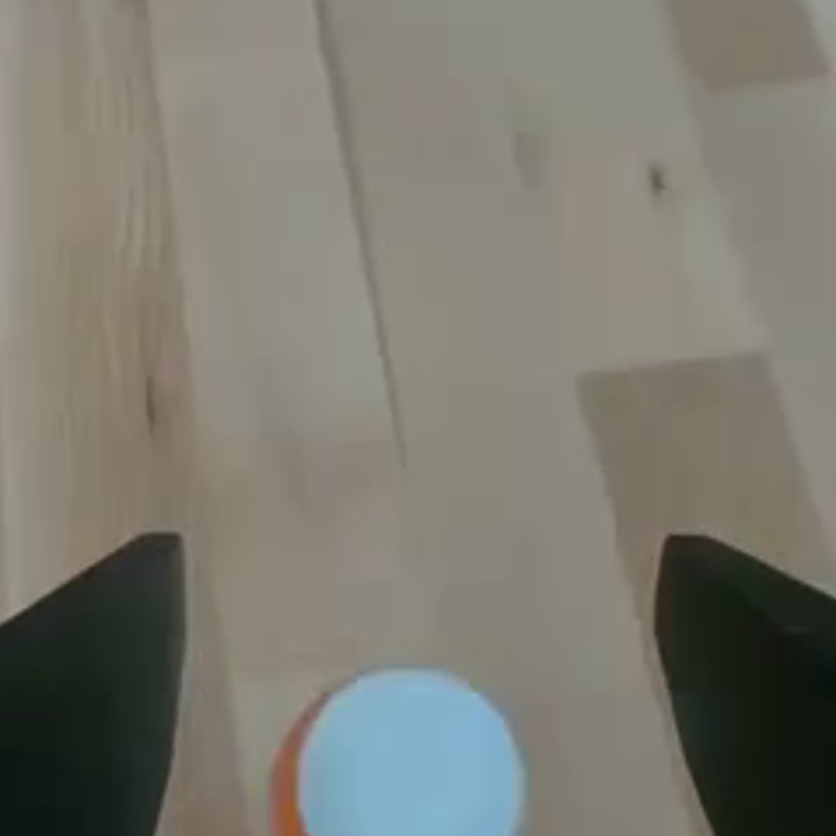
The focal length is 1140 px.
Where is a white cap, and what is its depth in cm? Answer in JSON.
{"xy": [411, 760], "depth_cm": 13.2}
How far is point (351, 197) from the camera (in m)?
0.28
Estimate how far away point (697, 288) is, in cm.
27.3
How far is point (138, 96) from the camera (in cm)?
29.0
